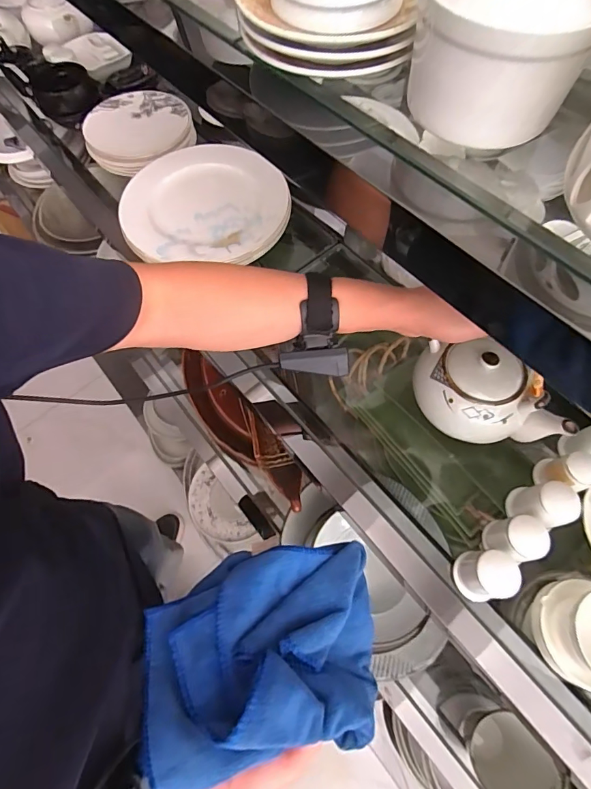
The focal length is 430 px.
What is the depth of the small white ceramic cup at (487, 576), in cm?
43.8
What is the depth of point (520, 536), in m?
0.433
